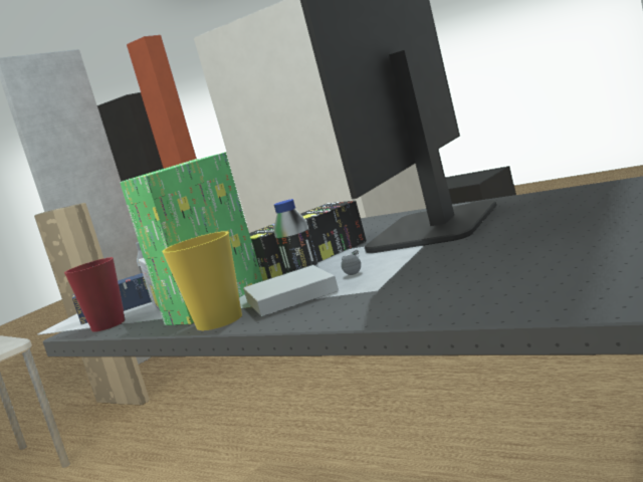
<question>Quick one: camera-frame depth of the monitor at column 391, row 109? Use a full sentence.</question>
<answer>From where the picture was taken, the monitor at column 391, row 109 is about 1.055 m away.</answer>
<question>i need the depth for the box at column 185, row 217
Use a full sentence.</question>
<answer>From the lens, the box at column 185, row 217 is about 0.964 m away.</answer>
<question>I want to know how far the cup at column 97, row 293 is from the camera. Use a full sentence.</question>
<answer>The estimated depth of the cup at column 97, row 293 from the camera is 1.040 m.</answer>
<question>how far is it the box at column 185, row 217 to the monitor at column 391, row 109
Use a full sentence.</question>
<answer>In the real scene, the box at column 185, row 217 and the monitor at column 391, row 109 are separated by 0.341 m, point to point.</answer>
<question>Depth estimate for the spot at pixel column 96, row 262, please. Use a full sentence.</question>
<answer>The depth of the spot at pixel column 96, row 262 is 1.097 m.</answer>
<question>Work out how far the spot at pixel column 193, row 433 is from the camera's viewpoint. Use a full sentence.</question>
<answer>Measured from the camera, the spot at pixel column 193, row 433 is 2.428 m away.</answer>
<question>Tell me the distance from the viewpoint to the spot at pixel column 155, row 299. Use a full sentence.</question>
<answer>The depth of the spot at pixel column 155, row 299 is 1.092 m.</answer>
